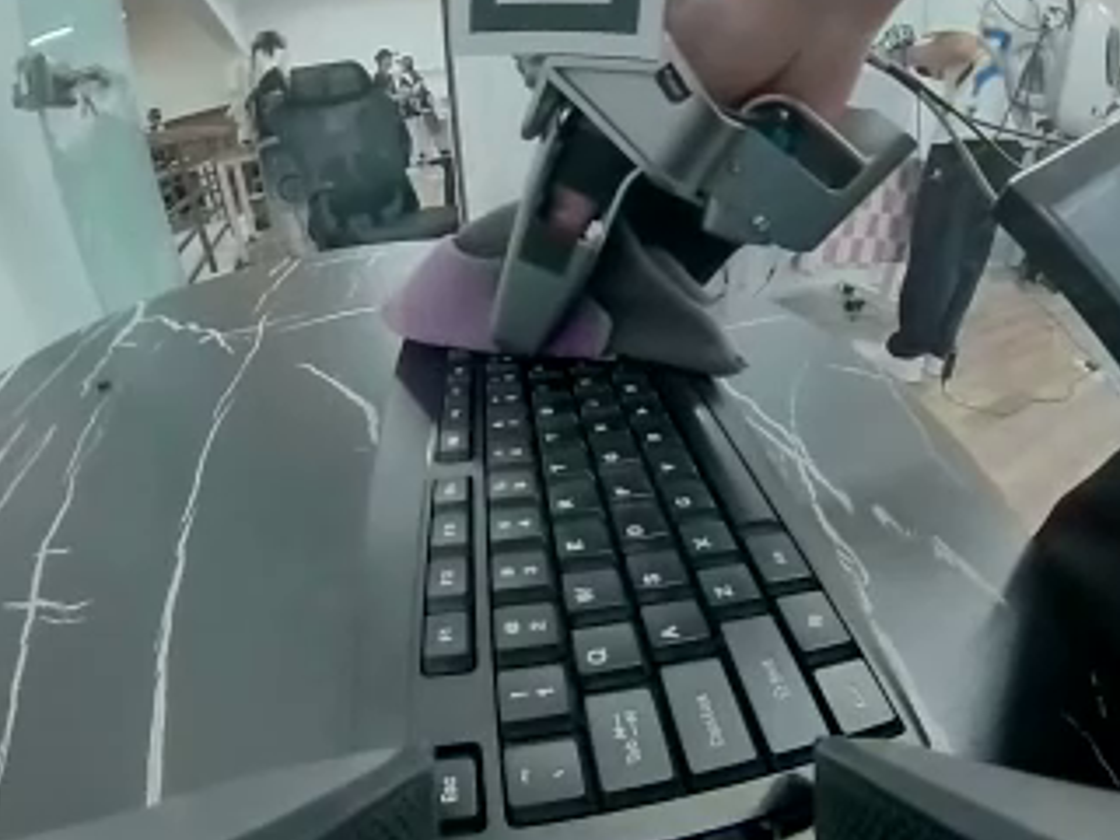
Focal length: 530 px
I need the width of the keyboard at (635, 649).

Approximately 11.2 cm.

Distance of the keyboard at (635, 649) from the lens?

The camera is 12.9 cm from the keyboard at (635, 649).

